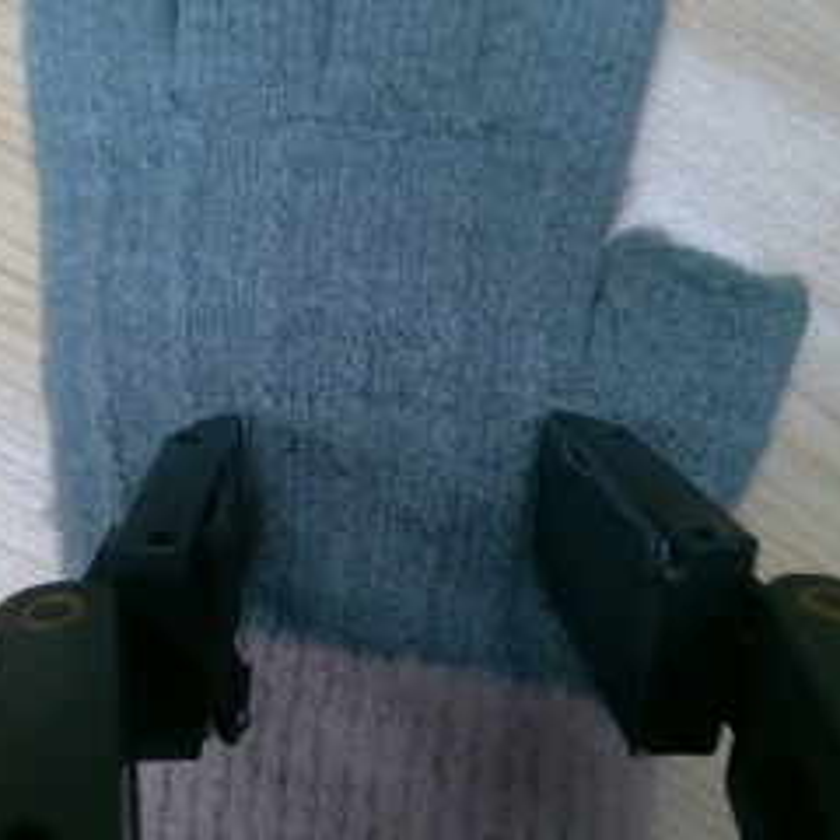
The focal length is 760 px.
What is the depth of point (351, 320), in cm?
9.2
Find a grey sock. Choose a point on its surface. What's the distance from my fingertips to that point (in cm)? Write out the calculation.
Where the fingertips would meet: at (388, 464), depth ≈ 11.2 cm
Grey sock: at (330, 166), depth ≈ 9.1 cm
Ahead = object depth - fingertip depth = 9.1 - 11.2 = -2.1 cm
Right of the fingertips ≈ -0.8 cm
Down from the fingertips ≈ -3.7 cm
Straight-line distance = √(ahead² + right² + down²) = √((-2.1)² + (-0.8)² + (-3.7)²) = 4.3 cm
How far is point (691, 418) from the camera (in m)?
0.09
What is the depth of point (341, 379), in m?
0.09
